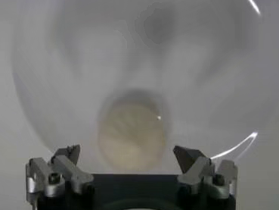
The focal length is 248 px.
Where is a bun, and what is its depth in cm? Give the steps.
Position in the image: (133, 136)
Opposite edges: (130, 169), (134, 98)
Size in the image = sqrt((134 - 130)**2 + (169 - 98)**2) = 71 px
True size ~ 8.9 cm
Depth = focal length * true size / size in the image = 248 * 8.9 / 71 = 31.1 cm
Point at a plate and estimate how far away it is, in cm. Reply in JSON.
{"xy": [189, 50], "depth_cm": 29.8}
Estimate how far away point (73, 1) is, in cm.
28.1
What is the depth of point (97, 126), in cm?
30.8
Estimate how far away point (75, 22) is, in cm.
28.7
